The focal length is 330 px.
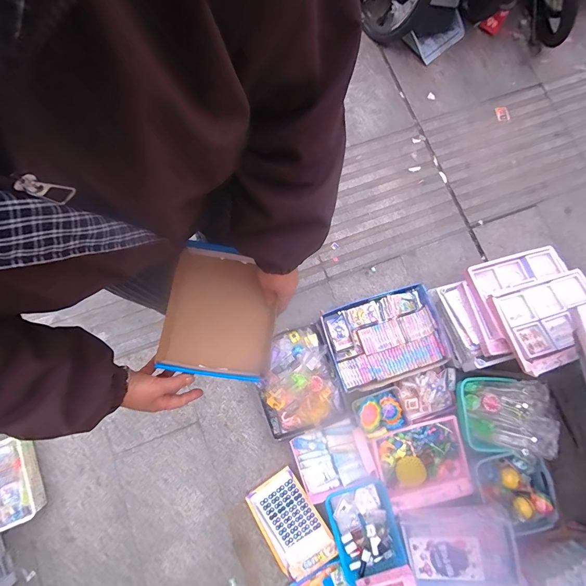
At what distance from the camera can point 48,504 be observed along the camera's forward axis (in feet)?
3.400

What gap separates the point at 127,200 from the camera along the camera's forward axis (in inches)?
8.74

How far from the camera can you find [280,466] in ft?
3.573

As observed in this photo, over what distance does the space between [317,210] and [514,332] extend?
2.615 feet

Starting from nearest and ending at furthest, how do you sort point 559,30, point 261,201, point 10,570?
point 261,201, point 10,570, point 559,30

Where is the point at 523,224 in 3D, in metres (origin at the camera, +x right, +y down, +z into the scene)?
(0.896, -0.268, 1.288)

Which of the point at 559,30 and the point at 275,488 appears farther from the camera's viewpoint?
the point at 559,30

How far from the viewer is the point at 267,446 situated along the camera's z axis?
3.622 feet

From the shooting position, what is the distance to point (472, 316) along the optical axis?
1032 mm

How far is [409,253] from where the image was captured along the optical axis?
124.3 cm

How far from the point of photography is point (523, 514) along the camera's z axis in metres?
0.972

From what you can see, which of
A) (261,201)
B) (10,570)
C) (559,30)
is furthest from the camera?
(559,30)

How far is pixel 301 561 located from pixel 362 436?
417mm

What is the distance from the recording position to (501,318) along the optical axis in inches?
36.68

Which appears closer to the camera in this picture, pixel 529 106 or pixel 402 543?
pixel 402 543

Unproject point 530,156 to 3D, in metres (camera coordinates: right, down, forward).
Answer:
(0.939, -0.541, 1.310)

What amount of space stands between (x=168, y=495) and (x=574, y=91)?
216.7 cm

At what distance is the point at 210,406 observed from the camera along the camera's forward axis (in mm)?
1124

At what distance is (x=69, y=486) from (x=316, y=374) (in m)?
0.868

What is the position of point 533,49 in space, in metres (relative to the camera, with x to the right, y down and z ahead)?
(1.017, -1.028, 1.398)

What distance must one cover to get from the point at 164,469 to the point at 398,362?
848 mm

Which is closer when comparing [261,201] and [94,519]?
[261,201]

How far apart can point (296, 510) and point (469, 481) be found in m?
0.546
